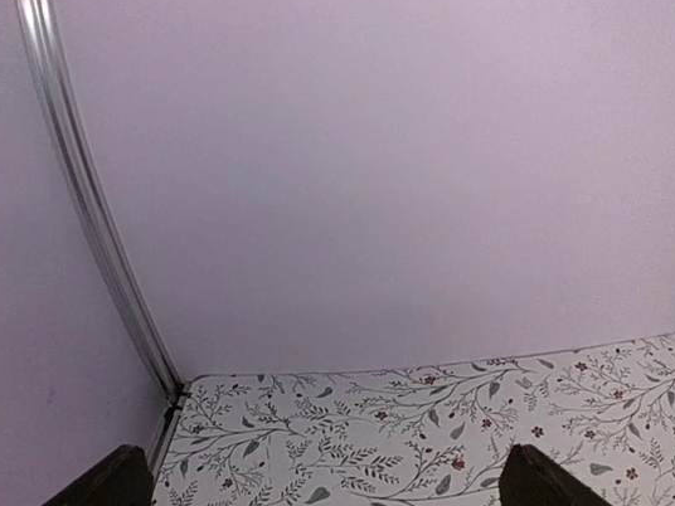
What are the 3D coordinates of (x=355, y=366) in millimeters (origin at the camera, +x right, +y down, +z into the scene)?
(28, 170, 626)

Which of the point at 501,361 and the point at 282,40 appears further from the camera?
the point at 501,361

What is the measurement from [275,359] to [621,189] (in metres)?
0.540

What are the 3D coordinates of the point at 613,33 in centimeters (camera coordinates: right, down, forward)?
(30.9, -24.5, 36.8)

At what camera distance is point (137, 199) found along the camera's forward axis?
50.0 centimetres

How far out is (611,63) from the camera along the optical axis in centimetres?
38.6

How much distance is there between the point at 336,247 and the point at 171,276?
231 millimetres

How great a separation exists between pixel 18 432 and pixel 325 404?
1.312ft

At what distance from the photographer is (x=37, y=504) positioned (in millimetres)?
326

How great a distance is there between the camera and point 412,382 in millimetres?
596

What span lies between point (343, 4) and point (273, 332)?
1.424ft

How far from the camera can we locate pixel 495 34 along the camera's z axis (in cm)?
38.7

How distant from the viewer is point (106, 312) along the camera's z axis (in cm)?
52.6

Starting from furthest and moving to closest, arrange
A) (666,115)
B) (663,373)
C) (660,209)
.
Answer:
(663,373)
(660,209)
(666,115)

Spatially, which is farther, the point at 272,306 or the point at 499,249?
the point at 272,306

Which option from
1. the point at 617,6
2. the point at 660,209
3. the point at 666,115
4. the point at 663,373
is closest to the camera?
the point at 617,6

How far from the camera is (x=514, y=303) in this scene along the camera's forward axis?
557mm

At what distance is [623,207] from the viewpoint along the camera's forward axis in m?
0.474

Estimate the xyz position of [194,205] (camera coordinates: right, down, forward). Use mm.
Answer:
(-174, -58, 503)

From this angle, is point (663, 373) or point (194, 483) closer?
point (194, 483)

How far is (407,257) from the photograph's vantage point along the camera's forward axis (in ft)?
1.731

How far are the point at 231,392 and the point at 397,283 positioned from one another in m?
0.302

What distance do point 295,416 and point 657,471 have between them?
0.499 metres
